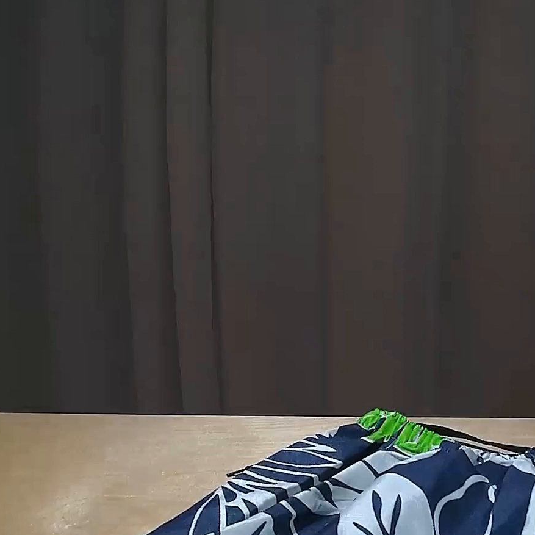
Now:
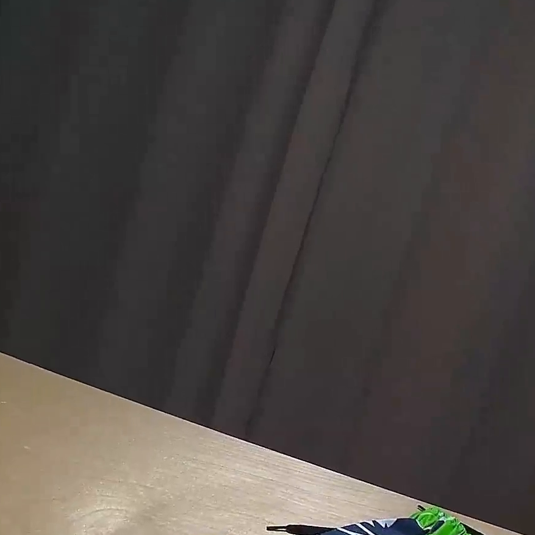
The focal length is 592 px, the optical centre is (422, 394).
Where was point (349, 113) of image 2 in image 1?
[215, 95]
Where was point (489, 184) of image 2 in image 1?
[371, 119]
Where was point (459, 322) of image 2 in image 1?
[386, 260]
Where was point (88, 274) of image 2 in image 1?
[24, 332]
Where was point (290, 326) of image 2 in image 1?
[229, 317]
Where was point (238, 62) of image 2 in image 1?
[95, 83]
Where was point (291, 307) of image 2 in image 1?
[224, 298]
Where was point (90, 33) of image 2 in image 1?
out of view
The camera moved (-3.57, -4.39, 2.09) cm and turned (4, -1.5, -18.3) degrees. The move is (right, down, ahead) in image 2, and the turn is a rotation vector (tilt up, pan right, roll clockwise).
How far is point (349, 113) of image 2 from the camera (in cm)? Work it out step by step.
Match in image 1: (215, 95)
Lens distortion: too large to triangulate
Depth: about 102.6 cm
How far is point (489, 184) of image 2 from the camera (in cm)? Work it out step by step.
Match in image 1: (371, 119)
Lens distortion: too large to triangulate
Depth: about 105.1 cm
